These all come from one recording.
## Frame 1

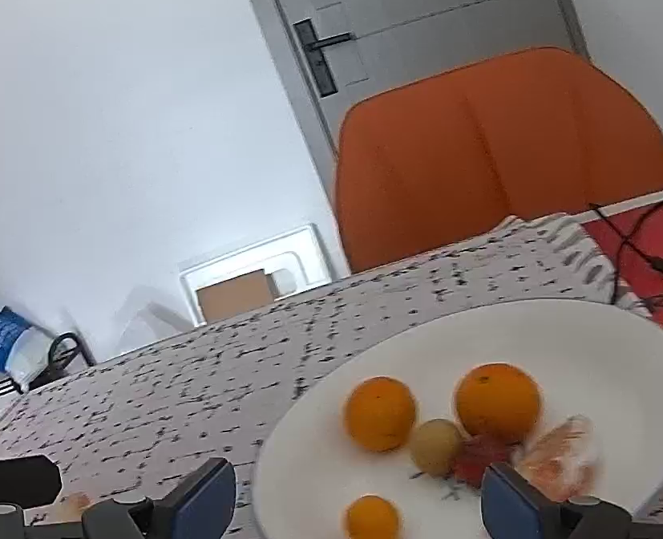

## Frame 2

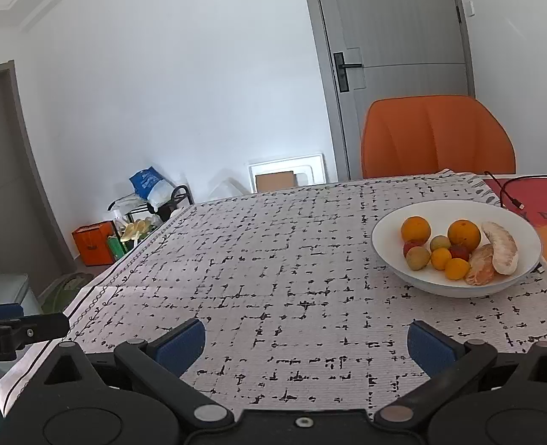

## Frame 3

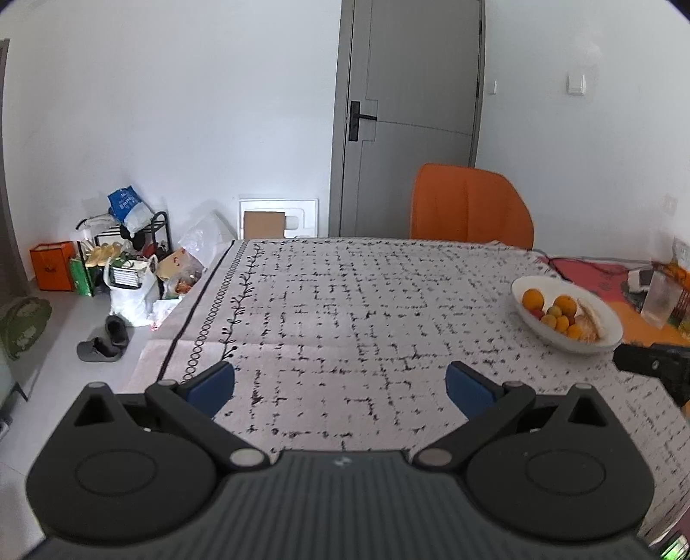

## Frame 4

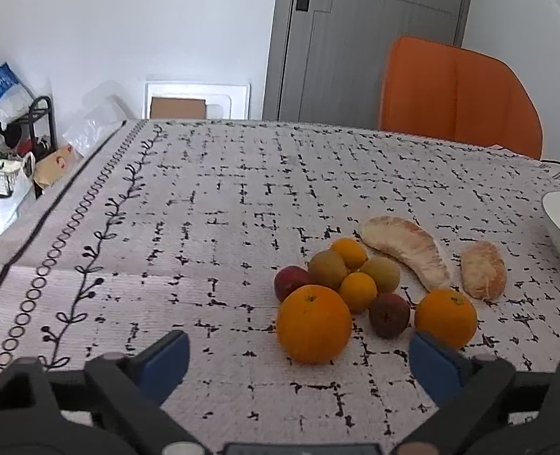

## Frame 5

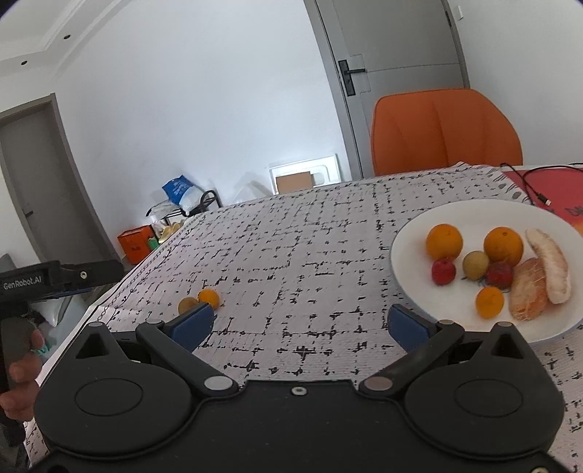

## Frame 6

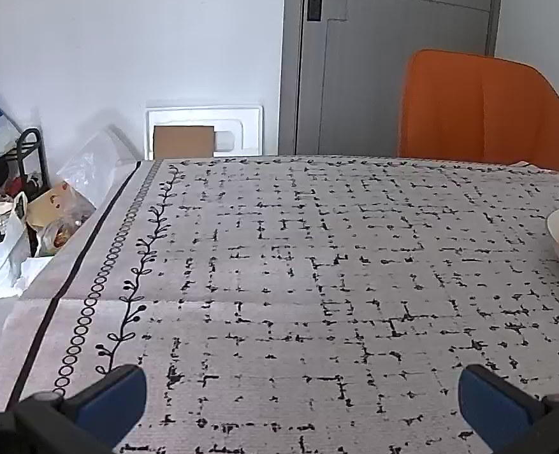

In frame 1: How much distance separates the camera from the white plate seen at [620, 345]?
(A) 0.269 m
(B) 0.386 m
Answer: A
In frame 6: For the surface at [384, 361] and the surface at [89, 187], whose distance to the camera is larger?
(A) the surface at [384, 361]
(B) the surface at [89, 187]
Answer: B
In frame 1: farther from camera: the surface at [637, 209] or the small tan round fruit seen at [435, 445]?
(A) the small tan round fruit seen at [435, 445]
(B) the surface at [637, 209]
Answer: B
